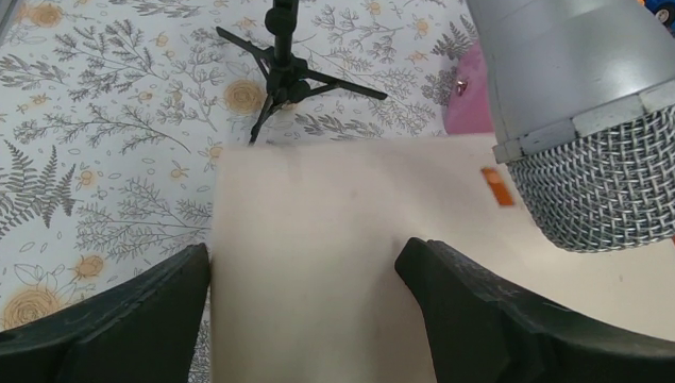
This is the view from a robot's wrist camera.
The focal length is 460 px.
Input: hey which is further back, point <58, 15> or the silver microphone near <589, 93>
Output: Point <58, 15> sits farther back.
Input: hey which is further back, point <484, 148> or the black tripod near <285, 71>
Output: The black tripod near <285, 71> sits farther back.
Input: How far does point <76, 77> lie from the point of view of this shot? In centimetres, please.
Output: Looks like 43.1cm.
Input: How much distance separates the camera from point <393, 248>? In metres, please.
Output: Around 0.155m.
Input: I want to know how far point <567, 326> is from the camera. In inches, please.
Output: About 3.2in from the camera.
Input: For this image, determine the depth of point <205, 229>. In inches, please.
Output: It's about 15.6in away.
